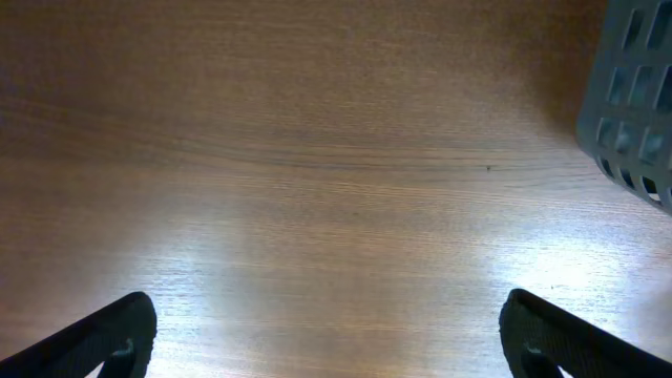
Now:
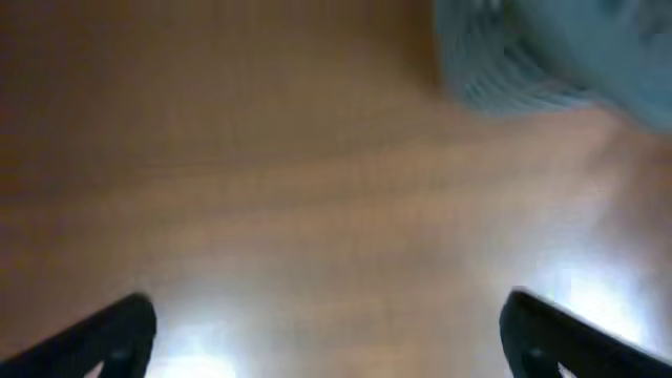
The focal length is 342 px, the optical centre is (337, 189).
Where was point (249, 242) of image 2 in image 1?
[293, 252]
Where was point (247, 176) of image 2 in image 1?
[304, 183]
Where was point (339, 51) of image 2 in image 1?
[457, 54]
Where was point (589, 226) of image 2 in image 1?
[652, 301]
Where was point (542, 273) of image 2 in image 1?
hidden
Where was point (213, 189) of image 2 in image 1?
[260, 189]
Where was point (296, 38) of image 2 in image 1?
[406, 21]
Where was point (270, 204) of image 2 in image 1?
[326, 218]
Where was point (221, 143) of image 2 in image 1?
[279, 137]
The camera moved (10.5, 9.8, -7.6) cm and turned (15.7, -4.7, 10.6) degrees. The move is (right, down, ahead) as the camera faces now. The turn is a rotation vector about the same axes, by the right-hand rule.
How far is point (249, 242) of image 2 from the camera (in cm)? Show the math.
Same point in image 1: (293, 252)
Lens distortion: small
With the camera's turn undone = (293, 252) rotated by (-15.7, 4.7, -10.6) degrees = (341, 361)
Parallax in y = 361 - 242 = 119 px
Pixels from centre = 361 - 189 = 172 px
Depth = (focal length × move down - pixels from centre × move ahead) / parallax = (342 × 9.8 - 172 × (-7.6)) / 119 = (3351.6 - (-1307.2)) / 119 = 4658.8 / 119 = 39.1 cm
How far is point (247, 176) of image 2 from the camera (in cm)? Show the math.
Same point in image 1: (304, 183)
Lens distortion: small
With the camera's turn undone = (304, 183) rotated by (-15.7, 4.7, -10.6) degrees = (340, 282)
Parallax in y = 282 - 176 = 106 px
Pixels from centre = 282 - 189 = 93 px
Depth = (focal length × move down - pixels from centre × move ahead) / parallax = (342 × 9.8 - 93 × (-7.6)) / 106 = (3351.6 - (-706.8)) / 106 = 4058.4 / 106 = 38.3 cm
